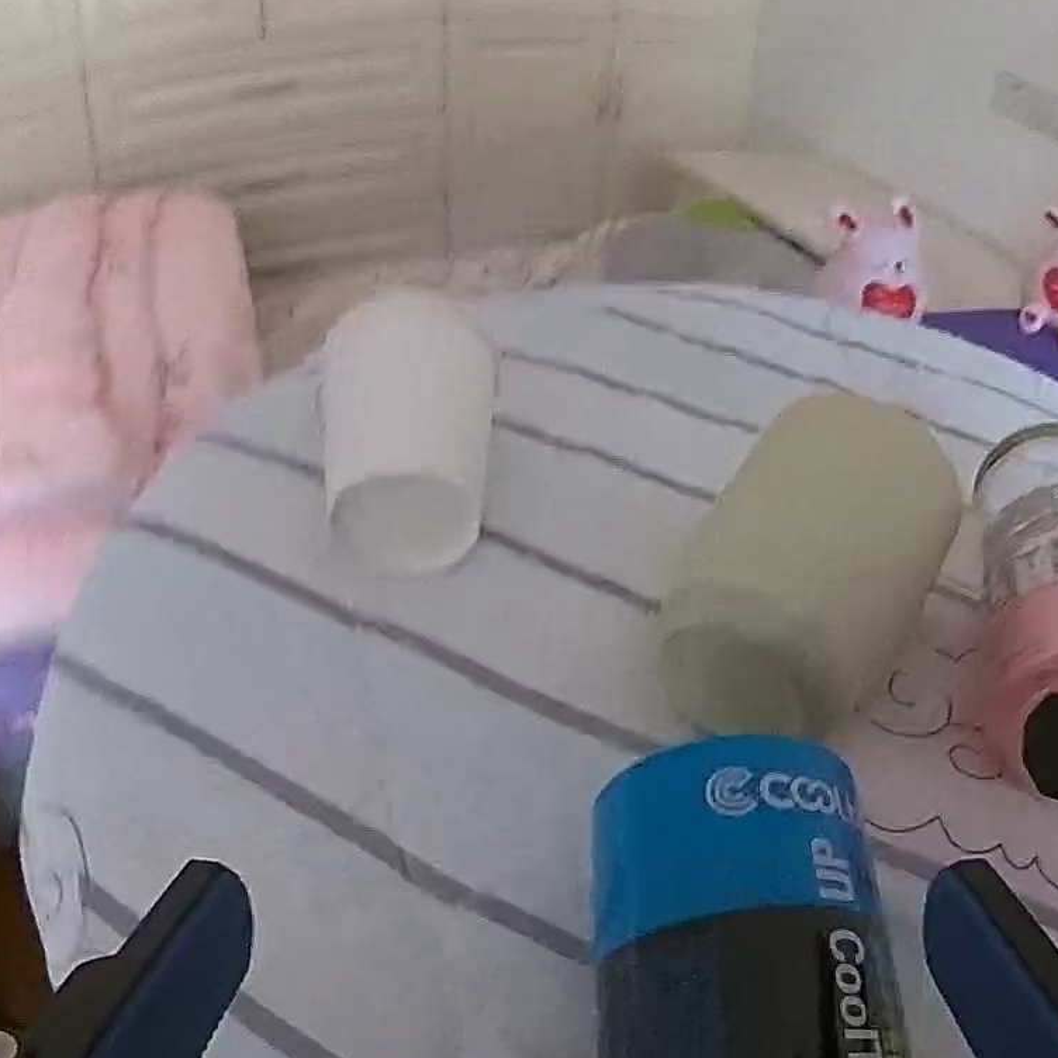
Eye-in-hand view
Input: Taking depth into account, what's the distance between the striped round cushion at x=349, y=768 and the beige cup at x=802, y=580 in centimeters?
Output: 13.8 centimetres.
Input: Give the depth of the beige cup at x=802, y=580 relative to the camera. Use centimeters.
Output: 22.9 centimetres.
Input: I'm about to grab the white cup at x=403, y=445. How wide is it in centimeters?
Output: 6.1 centimetres.
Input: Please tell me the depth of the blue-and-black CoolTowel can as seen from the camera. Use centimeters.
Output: 14.2 centimetres.
